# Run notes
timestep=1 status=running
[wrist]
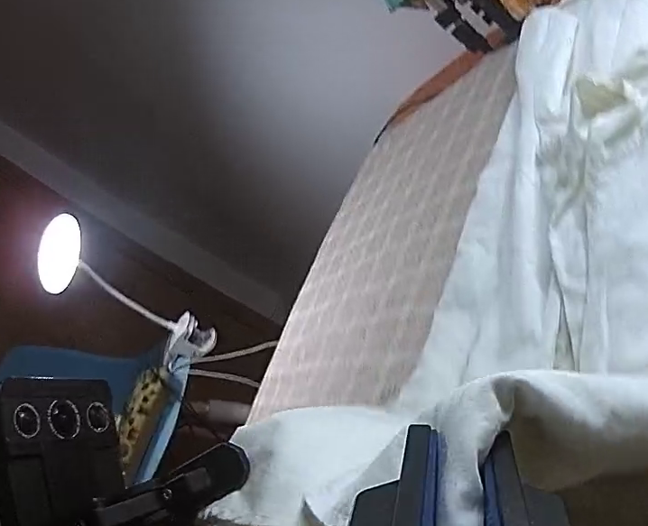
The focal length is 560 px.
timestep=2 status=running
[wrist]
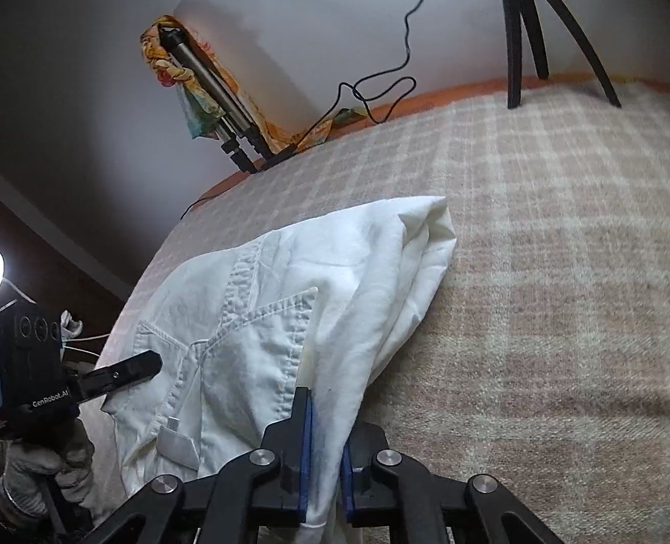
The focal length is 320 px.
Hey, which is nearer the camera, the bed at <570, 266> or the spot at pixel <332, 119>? bed at <570, 266>
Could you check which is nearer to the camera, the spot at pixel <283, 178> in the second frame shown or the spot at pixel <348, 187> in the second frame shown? spot at pixel <348, 187> in the second frame shown
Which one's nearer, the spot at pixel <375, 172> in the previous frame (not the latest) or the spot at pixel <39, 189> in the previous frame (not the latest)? spot at pixel <375, 172> in the previous frame (not the latest)
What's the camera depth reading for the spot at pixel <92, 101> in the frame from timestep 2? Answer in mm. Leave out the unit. 499
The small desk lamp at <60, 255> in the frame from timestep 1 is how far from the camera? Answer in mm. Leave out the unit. 706
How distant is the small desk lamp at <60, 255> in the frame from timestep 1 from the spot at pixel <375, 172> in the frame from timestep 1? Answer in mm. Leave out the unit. 446
